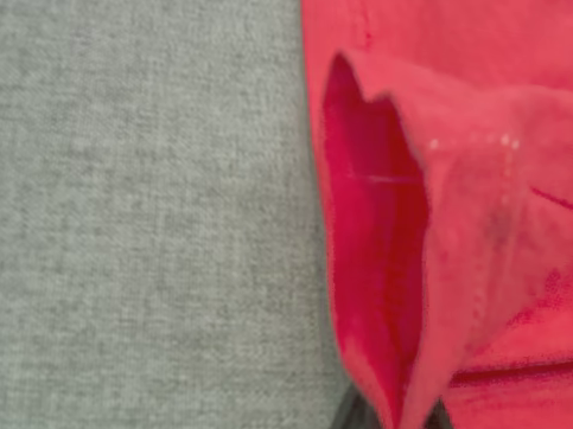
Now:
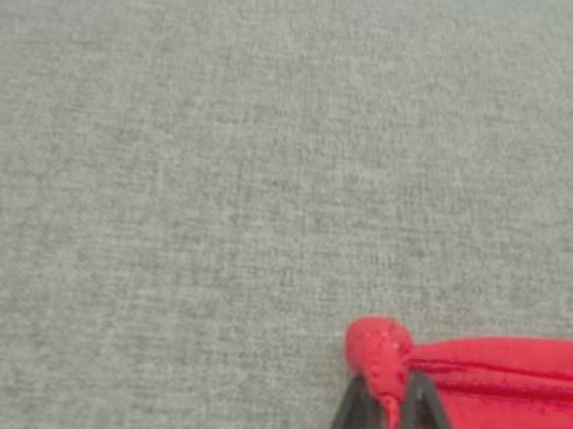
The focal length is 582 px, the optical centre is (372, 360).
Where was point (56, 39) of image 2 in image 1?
out of view
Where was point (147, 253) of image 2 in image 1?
out of view
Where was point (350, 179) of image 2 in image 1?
out of view
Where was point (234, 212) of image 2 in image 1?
out of view
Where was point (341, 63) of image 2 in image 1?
out of view
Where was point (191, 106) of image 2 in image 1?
out of view
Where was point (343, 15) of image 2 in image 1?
out of view
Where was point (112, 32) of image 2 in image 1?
out of view
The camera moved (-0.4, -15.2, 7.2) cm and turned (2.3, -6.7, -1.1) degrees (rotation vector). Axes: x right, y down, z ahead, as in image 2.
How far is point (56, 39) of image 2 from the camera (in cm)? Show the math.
In image 1: out of view, so can't triangulate
Depth by eye ≈ 14.4 cm
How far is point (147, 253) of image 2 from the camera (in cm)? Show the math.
In image 1: out of view, so can't triangulate
Depth by eye ≈ 11.3 cm
